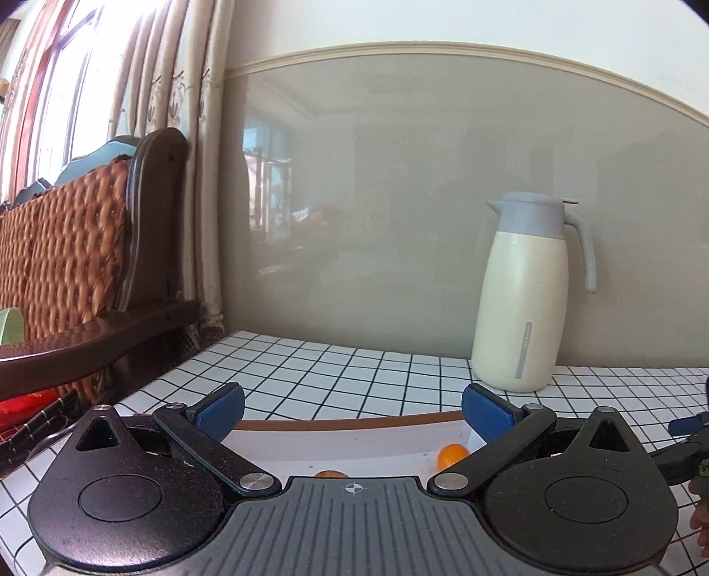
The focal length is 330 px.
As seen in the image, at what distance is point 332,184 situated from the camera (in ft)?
1.826

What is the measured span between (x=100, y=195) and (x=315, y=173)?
43.0 centimetres

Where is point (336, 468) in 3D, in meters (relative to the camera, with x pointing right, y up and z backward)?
(-0.015, -0.145, -0.271)

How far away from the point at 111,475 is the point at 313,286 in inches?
22.02

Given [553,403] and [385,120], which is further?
[385,120]

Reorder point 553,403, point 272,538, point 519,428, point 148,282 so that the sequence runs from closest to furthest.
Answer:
1. point 272,538
2. point 519,428
3. point 553,403
4. point 148,282

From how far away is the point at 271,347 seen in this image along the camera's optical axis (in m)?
0.554

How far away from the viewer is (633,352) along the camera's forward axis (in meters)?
0.472

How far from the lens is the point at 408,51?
1.526 feet

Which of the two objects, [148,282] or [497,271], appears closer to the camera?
[497,271]

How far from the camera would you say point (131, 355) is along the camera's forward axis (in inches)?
17.57

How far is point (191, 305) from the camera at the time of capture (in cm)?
57.2

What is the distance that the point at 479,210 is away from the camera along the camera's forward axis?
1.659ft

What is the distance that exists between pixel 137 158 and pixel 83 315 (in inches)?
11.78

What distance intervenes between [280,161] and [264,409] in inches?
17.40

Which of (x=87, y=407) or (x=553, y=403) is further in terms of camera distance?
(x=87, y=407)

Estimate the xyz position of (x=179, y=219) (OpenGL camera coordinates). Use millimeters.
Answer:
(-338, 165, -566)

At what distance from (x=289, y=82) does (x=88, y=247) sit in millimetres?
498

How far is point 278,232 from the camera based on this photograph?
0.599m

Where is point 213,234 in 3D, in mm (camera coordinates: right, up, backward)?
(-274, 139, -600)

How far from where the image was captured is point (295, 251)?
599 millimetres

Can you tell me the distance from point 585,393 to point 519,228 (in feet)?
0.874

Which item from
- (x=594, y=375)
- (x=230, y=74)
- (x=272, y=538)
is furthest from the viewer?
(x=230, y=74)
